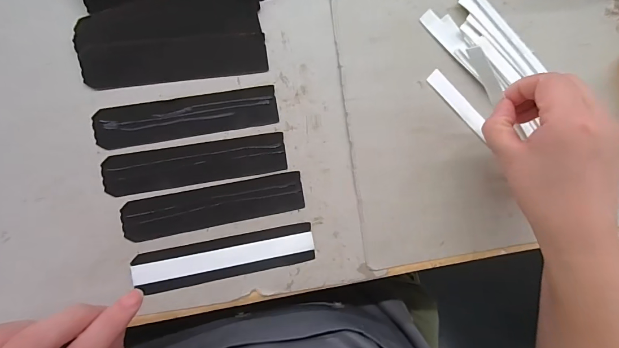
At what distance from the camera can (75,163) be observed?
0.854 feet

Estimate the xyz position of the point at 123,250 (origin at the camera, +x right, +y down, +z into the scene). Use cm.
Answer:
(-14.2, 5.9, 26.8)

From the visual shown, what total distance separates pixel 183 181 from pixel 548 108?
267 mm

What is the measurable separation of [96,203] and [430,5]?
1.074 feet

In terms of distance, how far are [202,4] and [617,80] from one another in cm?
39.9

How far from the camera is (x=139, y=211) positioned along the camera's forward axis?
0.271 metres

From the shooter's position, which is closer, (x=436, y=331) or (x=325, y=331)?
(x=325, y=331)

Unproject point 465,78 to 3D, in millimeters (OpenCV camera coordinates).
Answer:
(142, -88, 319)

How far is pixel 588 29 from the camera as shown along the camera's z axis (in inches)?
13.71

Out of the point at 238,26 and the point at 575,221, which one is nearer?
the point at 575,221

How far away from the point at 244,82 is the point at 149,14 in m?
0.090

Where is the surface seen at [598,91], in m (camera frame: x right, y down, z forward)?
(0.286, -0.082, 0.347)

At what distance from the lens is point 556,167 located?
0.755 feet

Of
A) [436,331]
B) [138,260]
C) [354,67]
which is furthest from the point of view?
[436,331]

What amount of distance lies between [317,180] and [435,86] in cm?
13.8

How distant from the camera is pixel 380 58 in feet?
1.002

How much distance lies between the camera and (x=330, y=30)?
302mm

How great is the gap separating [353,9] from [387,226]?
0.626 feet

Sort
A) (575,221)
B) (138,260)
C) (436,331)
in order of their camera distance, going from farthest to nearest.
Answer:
(436,331) → (138,260) → (575,221)

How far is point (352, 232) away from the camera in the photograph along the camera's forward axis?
11.70 inches

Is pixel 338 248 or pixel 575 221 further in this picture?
pixel 338 248

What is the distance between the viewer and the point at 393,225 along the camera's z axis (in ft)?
0.992

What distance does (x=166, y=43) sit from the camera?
278 millimetres
